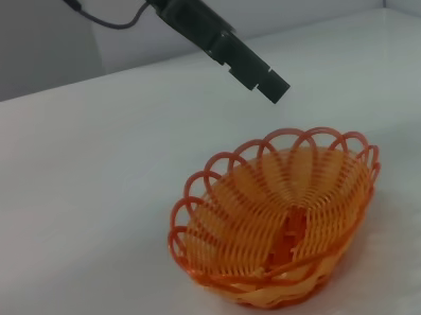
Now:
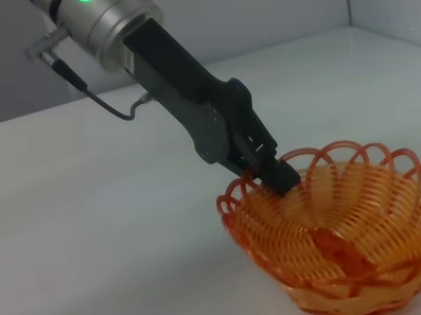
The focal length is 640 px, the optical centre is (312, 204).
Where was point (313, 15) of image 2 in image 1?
out of view
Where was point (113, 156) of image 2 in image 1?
[146, 126]
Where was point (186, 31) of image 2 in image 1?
[218, 7]
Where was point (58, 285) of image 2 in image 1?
[93, 245]
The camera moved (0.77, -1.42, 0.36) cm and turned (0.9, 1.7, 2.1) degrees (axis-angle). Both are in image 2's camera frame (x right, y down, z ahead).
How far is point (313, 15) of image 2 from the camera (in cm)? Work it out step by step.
Same point in image 1: out of view, so can't triangulate
Depth: about 90.6 cm
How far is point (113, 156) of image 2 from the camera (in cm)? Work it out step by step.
Same point in image 1: (146, 126)
Lens distortion: small
With the camera's turn undone = (146, 126) rotated by (-0.9, -1.7, -2.1) degrees = (123, 142)
Parallax in y = 142 - 156 = -14 px
Pixels from centre = 142 - 204 = -62 px
Depth = (focal length * move down - pixels from centre * move ahead) / parallax = (640 * (-1.42) - (-62) * 0.36) / (-14) = (-908.8 - (-22.32)) / (-14) = -886.48 / (-14) = 63.3 cm
